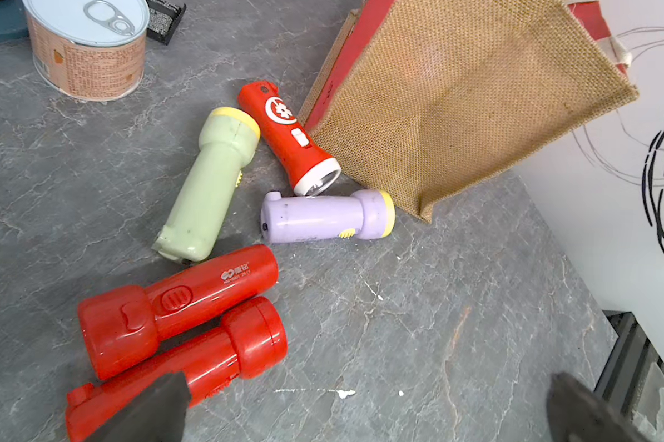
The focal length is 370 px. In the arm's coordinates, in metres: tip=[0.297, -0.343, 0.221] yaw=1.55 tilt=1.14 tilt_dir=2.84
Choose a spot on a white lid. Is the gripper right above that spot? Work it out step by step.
White lid: pixel (85, 26)
Going straight down, the gripper lands at: (201, 421)
Offset right in the image ≈ -0.142 m
Offset up in the image ≈ 0.216 m
Image right, in the arm's axes = (cos(yaw), sin(yaw)) = (cos(1.55), sin(1.55)) = (0.021, 1.000)
Image up, in the arm's axes = (-sin(yaw), cos(yaw)) = (-1.000, 0.021)
Move = offset right × image right + offset up × image up = -0.142 × (0.021, 1.000) + 0.216 × (-1.000, 0.021) = (-0.219, -0.137) m
Target = tip + move = (0.297, -0.343) + (-0.219, -0.137) = (0.078, -0.480) m
Distance to move = √((-0.219)² + (-0.137)²) = 0.258 m
Lined up (within 0.02 m)? 0.258 ≥ 0.02, so no
